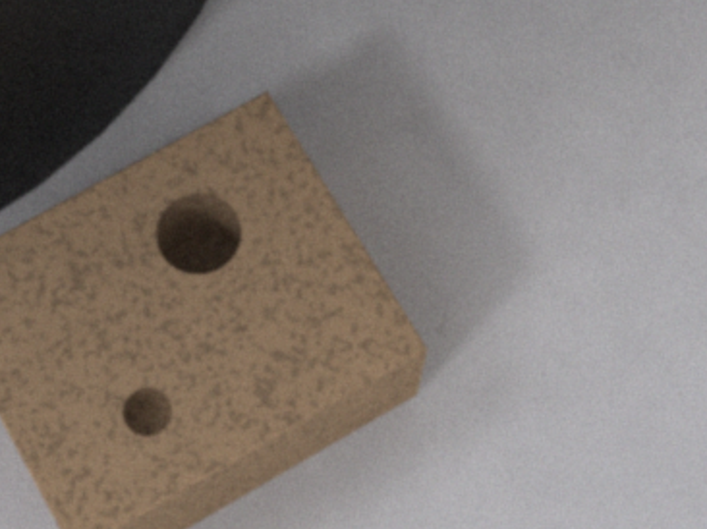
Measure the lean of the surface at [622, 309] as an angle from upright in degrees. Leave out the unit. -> 90
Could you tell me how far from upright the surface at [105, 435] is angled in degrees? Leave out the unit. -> 90
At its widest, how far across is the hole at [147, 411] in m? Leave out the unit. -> 0.009
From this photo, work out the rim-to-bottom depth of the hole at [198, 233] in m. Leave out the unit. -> 0.025
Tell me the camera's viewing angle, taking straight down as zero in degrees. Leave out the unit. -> 17
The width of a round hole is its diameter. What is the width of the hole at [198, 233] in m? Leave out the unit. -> 0.016
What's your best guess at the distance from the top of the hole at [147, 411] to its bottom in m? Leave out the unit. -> 0.007
